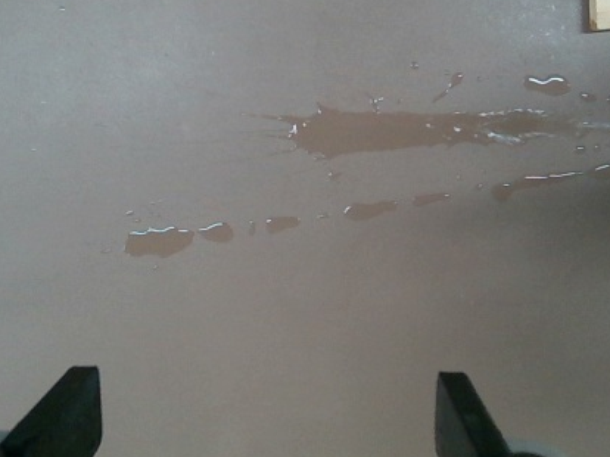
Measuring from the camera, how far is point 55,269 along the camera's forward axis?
2.065ft

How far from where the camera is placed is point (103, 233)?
2.029ft

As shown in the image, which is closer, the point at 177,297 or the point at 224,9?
the point at 224,9

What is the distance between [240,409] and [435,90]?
0.414 metres

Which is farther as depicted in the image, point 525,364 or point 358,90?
point 525,364

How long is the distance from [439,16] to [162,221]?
1.172 feet

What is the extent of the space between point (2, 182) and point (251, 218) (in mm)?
269

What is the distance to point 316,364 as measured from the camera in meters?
0.654

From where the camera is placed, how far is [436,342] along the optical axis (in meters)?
0.645

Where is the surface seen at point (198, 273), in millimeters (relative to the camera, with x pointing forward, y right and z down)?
(629, -117, 48)

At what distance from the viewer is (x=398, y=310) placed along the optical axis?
636mm

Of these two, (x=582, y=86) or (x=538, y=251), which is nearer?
(x=582, y=86)

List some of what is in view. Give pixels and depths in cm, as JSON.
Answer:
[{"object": "table", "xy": [267, 416], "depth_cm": 67.1}]

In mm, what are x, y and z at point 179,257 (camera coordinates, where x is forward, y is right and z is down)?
(624, -137, 31)

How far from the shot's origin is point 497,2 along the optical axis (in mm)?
552

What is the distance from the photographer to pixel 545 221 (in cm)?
60.9

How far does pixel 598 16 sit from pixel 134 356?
1.984 ft

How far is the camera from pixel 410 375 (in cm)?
65.5
